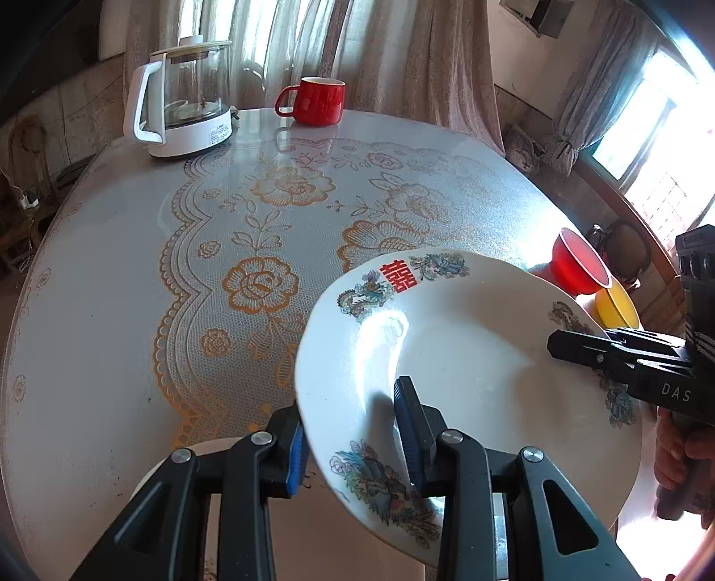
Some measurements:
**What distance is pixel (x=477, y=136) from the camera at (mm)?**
~1464 mm

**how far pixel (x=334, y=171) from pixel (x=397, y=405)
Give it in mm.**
~303 mm

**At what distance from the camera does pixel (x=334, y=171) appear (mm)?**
~313 mm

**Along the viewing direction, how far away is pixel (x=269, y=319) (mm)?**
~183 mm

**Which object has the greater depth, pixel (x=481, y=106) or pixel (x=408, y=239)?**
Pixel (x=481, y=106)

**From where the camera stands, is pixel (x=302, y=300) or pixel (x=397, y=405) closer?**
Pixel (x=397, y=405)

